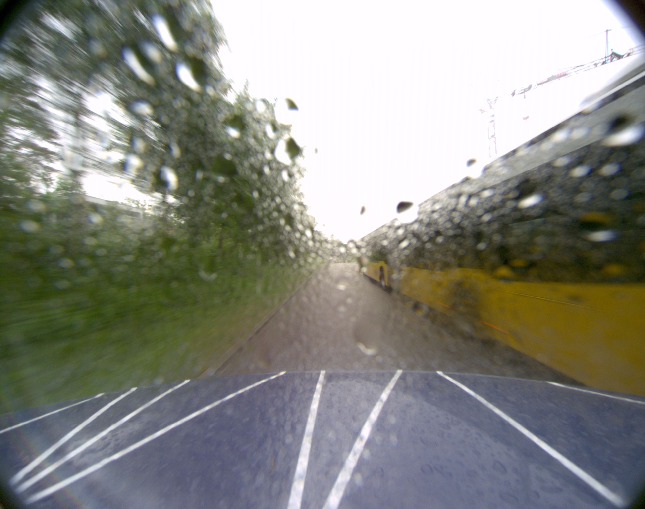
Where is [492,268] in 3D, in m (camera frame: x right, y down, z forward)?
(4.26, 0.28, 5.73)

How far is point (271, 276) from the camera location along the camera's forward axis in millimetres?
13579

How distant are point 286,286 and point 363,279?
5.70 m

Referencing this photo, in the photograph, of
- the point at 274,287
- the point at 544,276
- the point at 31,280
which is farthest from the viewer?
the point at 274,287

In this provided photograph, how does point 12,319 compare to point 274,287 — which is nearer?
point 12,319

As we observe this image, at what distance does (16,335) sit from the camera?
301 cm

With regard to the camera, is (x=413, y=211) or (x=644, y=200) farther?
(x=413, y=211)

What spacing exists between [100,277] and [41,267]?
3.54 feet

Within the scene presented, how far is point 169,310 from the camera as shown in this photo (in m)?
5.62

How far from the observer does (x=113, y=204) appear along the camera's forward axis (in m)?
22.2

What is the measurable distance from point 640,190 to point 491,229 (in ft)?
11.1

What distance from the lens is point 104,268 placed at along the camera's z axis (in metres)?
6.11

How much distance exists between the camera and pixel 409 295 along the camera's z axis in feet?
20.9

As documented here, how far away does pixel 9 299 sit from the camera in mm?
4162

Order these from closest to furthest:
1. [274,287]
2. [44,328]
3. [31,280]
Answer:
[44,328] < [31,280] < [274,287]

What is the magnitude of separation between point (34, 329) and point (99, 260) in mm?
5041

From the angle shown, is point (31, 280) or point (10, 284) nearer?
point (10, 284)

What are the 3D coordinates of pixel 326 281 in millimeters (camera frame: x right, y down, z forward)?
(177, 1575, 14619)

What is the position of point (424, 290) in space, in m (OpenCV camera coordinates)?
(2.33, 0.77, 5.24)

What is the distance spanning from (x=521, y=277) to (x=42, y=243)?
9.52 m

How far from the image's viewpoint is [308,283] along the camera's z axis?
45.8ft

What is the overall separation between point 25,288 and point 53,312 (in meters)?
0.77

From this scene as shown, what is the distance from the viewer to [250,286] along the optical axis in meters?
10.3
